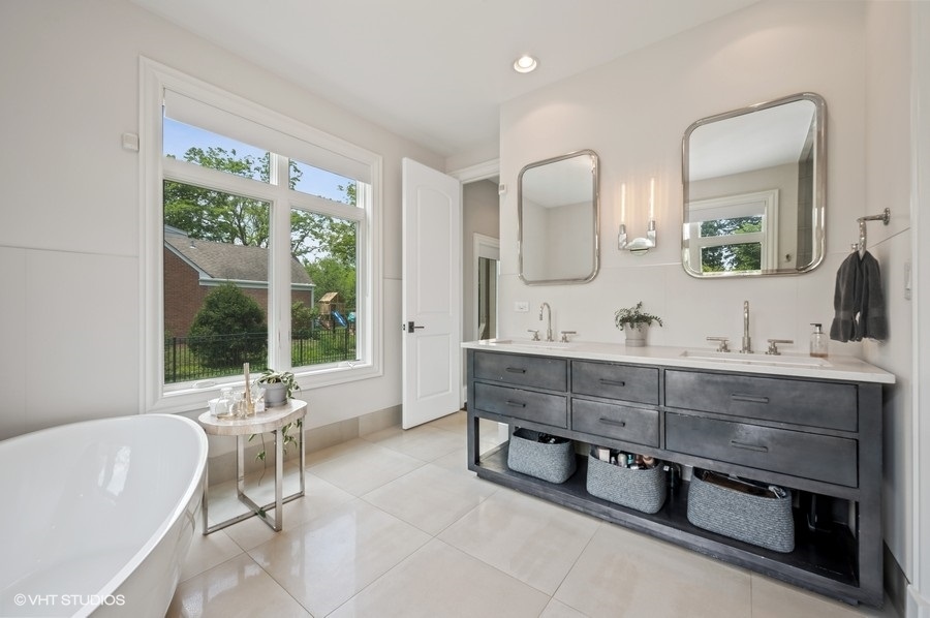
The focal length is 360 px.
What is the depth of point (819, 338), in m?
1.77
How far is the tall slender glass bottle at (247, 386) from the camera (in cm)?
188.5
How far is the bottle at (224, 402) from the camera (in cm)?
182.0
